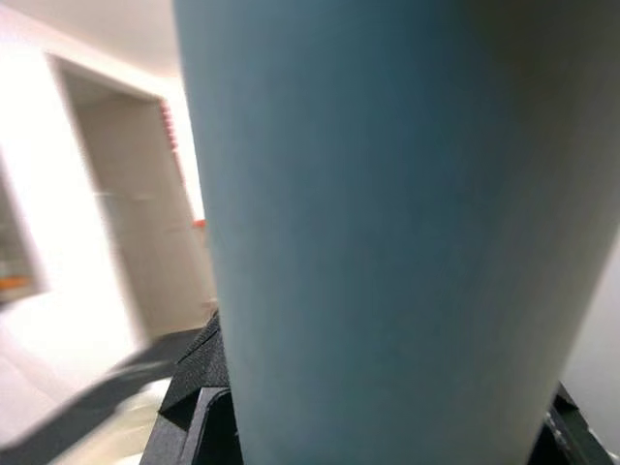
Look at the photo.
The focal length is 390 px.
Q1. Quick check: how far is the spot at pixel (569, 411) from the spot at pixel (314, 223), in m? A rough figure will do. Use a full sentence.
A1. The spot at pixel (569, 411) and the spot at pixel (314, 223) sit about 0.06 m from each other.

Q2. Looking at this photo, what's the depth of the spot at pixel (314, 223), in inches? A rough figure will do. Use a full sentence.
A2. In this image, the depth of the spot at pixel (314, 223) is roughly 2 in.

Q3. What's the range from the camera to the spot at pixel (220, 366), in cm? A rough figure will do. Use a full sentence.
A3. The spot at pixel (220, 366) has a depth from the camera of 7 cm.

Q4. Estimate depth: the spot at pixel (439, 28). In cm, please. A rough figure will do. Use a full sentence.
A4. The distance between the lens and the spot at pixel (439, 28) is 4 cm.

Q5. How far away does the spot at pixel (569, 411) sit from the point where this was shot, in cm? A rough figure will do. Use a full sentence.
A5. From where the picture was taken, the spot at pixel (569, 411) is about 6 cm away.

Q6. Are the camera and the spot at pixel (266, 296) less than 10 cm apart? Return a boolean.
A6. True

